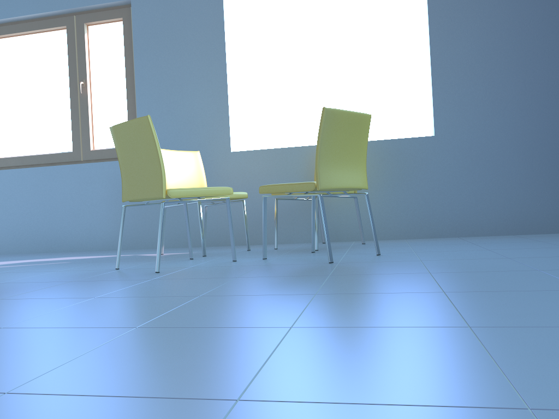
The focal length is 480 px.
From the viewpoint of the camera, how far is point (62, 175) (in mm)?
3959

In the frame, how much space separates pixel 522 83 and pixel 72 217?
138 inches

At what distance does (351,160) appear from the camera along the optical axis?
2.32 meters

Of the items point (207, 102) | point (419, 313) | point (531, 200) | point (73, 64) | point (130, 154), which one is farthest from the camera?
point (73, 64)

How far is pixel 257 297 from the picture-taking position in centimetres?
139

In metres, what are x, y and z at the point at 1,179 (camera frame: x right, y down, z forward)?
(-2.34, -0.26, 4.08)

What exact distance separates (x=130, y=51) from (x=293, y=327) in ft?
11.4

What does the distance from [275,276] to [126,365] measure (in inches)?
40.6

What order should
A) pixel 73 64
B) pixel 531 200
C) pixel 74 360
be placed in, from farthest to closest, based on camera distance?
pixel 73 64
pixel 531 200
pixel 74 360

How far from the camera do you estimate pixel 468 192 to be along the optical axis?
10.9ft

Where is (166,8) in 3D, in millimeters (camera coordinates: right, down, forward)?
(-875, -1562, 3759)

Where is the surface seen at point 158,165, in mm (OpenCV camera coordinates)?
(-546, -198, 2178)

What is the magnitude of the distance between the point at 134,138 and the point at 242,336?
4.97ft

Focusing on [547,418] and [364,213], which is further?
[364,213]

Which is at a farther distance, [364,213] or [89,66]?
[89,66]

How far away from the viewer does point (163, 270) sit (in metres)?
2.21

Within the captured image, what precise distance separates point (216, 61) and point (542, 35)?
7.47ft

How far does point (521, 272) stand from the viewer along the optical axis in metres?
1.60

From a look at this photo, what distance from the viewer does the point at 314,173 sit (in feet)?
11.1

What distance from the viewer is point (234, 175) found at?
12.0 ft

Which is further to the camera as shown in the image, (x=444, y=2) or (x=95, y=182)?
(x=95, y=182)

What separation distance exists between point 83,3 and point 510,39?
325cm

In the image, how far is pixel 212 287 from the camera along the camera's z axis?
1633 millimetres
